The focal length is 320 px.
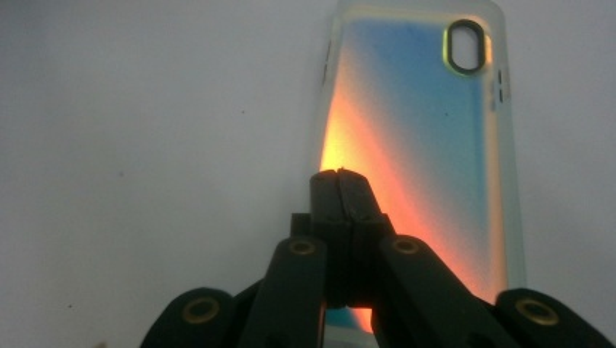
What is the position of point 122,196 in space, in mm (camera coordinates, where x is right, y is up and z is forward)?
(-71, -9, 121)

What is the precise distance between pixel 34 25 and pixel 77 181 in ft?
0.284

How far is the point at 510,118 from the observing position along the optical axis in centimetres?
14.0

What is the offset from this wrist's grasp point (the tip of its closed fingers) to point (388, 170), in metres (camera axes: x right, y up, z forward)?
(0.024, 0.008, 0.016)

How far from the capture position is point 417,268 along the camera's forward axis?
65 millimetres

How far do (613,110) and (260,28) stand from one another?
0.168 m

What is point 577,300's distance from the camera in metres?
0.113

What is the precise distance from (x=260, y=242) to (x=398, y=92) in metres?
0.089

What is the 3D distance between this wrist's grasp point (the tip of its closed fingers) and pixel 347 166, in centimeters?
2.1

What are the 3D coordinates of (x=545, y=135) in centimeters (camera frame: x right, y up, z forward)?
(10.4, 1.7, 13.7)

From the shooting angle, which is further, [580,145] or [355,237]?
[580,145]

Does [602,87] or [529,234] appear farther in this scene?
[602,87]

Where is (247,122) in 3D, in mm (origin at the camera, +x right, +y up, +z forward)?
(-25, 22, 134)

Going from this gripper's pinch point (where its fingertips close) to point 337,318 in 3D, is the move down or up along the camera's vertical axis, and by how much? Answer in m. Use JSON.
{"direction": "down", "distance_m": 0.033}

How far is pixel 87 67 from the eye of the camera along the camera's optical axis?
14.0 centimetres

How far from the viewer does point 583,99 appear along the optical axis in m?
0.145

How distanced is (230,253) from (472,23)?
0.521ft

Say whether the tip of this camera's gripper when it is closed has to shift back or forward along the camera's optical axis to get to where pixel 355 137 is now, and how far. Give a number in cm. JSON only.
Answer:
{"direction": "forward", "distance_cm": 2.1}

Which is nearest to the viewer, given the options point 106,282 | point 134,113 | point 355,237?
point 355,237

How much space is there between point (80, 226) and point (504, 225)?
16.1 centimetres

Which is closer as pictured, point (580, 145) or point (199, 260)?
point (199, 260)

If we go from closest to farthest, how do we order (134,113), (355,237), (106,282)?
(355,237) < (106,282) < (134,113)

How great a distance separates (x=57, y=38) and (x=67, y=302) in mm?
119

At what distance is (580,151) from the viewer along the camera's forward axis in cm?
13.5

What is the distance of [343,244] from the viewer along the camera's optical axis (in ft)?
0.251

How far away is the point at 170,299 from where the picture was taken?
0.356ft

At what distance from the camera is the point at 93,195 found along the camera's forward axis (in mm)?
120
